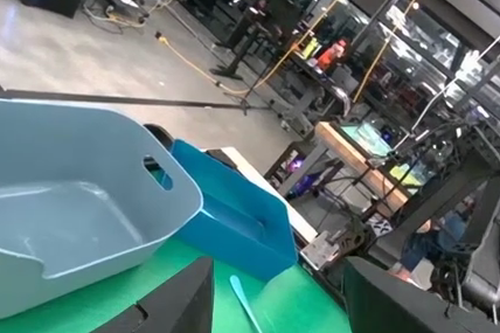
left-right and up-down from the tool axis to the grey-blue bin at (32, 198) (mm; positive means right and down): (-268, 88)
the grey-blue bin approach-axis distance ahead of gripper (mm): 334
